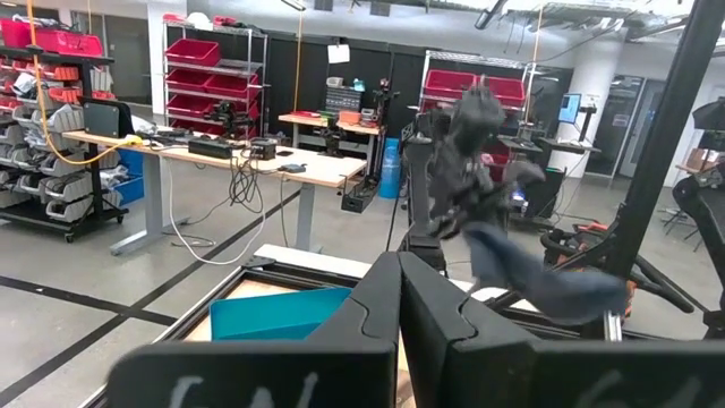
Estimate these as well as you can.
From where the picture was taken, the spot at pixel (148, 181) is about 111.3 in away.
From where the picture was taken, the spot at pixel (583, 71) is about 175.6 in away.
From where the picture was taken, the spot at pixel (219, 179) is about 173.0 in away.
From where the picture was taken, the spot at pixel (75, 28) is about 95.4 in away.
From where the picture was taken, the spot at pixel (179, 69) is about 207.9 in away.
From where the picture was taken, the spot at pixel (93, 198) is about 114.2 in away.
